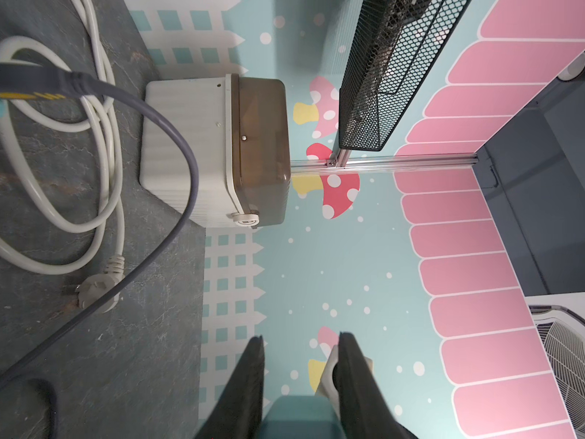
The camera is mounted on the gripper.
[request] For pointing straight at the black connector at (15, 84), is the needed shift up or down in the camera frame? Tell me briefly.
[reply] Up, in its own frame.
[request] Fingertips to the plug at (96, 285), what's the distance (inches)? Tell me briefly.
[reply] Approximately 8.7 inches.
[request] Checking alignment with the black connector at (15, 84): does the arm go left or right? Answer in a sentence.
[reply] For the black connector at (15, 84), it's left.
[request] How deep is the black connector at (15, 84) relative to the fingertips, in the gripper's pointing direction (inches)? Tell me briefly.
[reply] Still 1.5 inches.
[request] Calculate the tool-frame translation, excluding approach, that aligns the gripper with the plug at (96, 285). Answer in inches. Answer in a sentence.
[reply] Shift 7.2 inches left and 2.6 inches down.
